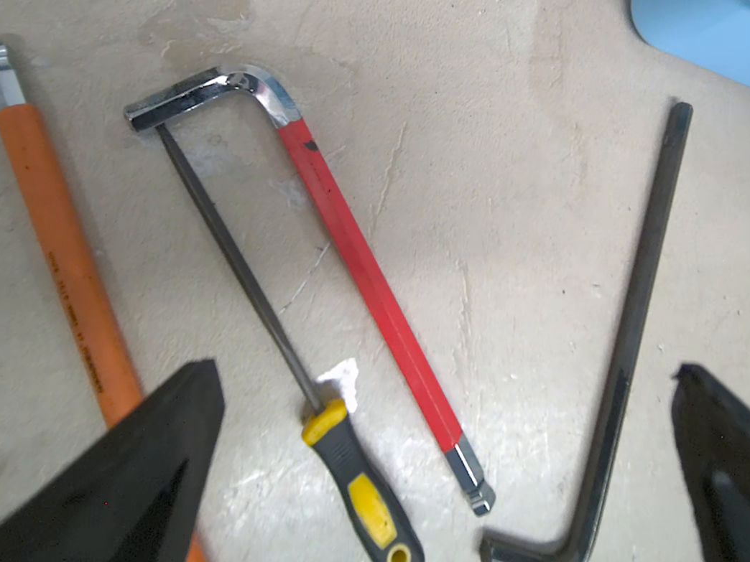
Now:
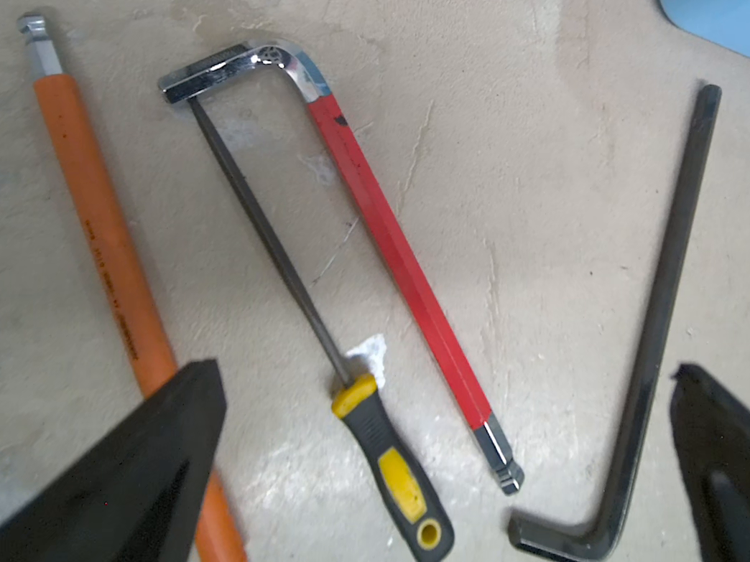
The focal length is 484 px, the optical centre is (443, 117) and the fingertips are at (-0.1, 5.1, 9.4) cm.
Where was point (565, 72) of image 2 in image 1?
[538, 92]
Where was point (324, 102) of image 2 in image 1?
[294, 127]
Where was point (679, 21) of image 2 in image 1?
[652, 40]
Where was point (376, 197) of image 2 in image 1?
[347, 221]
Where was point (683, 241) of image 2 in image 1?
[655, 258]
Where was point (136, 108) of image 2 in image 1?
[103, 136]
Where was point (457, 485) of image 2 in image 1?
[429, 507]
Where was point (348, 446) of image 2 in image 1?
[318, 472]
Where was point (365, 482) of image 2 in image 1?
[335, 508]
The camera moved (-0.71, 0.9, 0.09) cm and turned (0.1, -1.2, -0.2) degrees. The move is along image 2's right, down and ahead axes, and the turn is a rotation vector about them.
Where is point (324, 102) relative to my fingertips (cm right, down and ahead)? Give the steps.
Same point in image 1: (294, 127)
Lens distortion: small
Corrected for the turn = (294, 127) rotated by (-0.1, 1.2, 0.2) degrees = (305, 127)
Parallax in y = 127 - 102 = 25 px
Pixels from centre = 127 - 117 = 10 px
Depth = (focal length × move down - pixels from centre × move ahead) / parallax = (484 × 0.9 - 10 × 0.09) / 25 = (435.6 - 0.9) / 25 = 434.7 / 25 = 17.4 cm
Right of the camera = (x - centre x) × depth / focal length = (324 - 443) × 17.4 / 484 = -4.3 cm
Down from the camera = (y - centre y) × depth / focal length = (102 - 117) × 17.4 / 484 = -0.5 cm
From the fingertips = (right, down, depth) - fingertips = (-4.3, -0.5, 17.4) - (-0.1, 5.1, 9.4) = (-4.2, -5.6, 8.0) cm
Between the fingers? no
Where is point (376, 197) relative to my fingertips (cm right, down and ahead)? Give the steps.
Same point in image 1: (347, 221)
Lens distortion: small
Corrected for the turn = (347, 221) rotated by (-0.1, 1.2, 0.2) degrees = (357, 221)
Parallax in y = 221 - 197 = 24 px
Pixels from centre = 221 - 117 = 104 px
Depth = (focal length × move down - pixels from centre × move ahead) / parallax = (484 × 0.9 - 104 × 0.09) / 24 = (435.6 - 9.36) / 24 = 426.24 / 24 = 17.8 cm
Right of the camera ≈ -2.4 cm
Down from the camera ≈ 2.7 cm
From the fingertips = (right, down, depth) - fingertips = (-2.4, 2.7, 17.8) - (-0.1, 5.1, 9.4) = (-2.3, -2.4, 8.4) cm
Between the fingers? no
